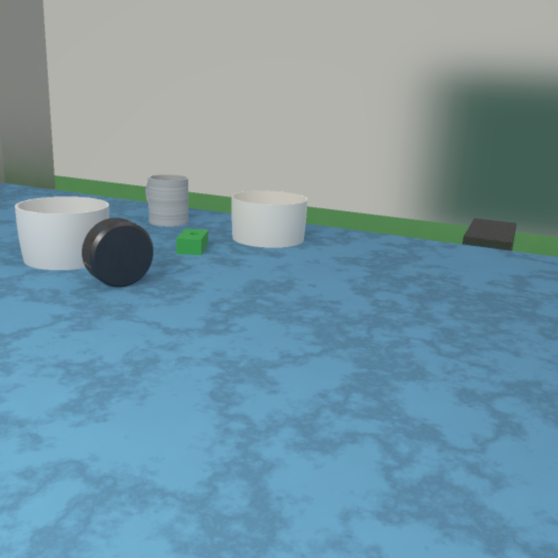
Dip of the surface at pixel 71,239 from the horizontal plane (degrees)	87 deg
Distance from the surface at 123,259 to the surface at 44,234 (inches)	5.2 inches
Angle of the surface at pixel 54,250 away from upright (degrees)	5 deg
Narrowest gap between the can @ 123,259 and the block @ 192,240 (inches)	4.8 inches
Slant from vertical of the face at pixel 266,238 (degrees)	3 deg
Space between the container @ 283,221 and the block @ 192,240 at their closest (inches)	2.0 inches
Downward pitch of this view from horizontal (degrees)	18 deg
